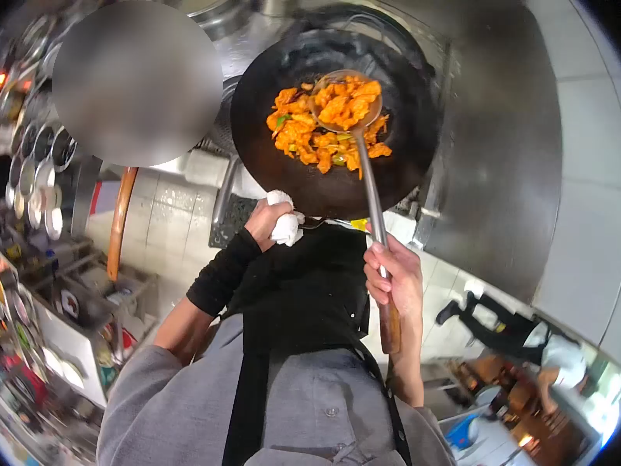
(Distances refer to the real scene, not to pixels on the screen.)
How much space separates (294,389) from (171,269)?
5.100ft

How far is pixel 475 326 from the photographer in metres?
1.96

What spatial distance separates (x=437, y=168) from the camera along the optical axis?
2.350ft

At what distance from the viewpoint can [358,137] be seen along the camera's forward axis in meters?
0.44

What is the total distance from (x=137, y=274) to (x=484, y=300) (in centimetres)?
284.6

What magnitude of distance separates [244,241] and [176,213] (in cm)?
123.4

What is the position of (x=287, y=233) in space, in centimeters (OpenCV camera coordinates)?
(-3.9, 0.0, 40.6)

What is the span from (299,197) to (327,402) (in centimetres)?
38.3

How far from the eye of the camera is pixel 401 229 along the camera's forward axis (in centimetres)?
74.6

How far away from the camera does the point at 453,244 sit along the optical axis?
2.557 feet

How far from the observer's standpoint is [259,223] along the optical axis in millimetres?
404

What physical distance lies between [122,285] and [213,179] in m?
1.17

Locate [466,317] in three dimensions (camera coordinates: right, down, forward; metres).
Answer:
(1.520, 0.799, 1.842)

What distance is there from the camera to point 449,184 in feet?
2.39

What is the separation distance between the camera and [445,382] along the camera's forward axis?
1.58 metres

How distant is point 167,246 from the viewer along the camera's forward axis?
1.41 metres

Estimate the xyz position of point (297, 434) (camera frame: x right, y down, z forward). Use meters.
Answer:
(-0.009, 0.170, 0.148)
